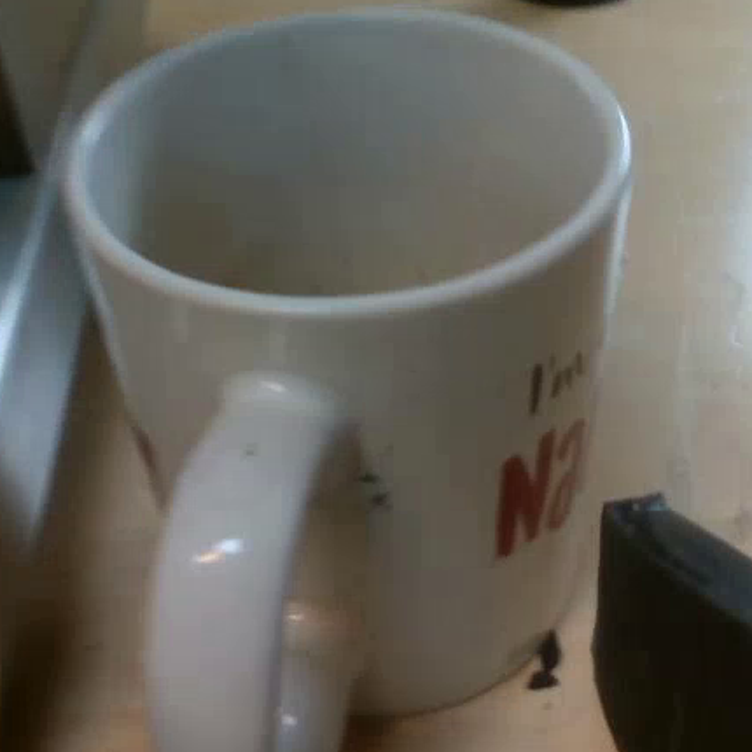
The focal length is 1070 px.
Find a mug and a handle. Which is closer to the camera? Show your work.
Mug: at (394, 273), depth ≈ 21.2 cm
Handle: at (236, 588), depth ≈ 12.1 cm
Compare the depths: 12.1 < 21.2
Closer to the camera: handle
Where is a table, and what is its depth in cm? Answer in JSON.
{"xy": [726, 186], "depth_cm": 30.8}
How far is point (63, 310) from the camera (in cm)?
23.0
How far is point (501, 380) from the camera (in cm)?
14.3
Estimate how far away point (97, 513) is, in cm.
23.5
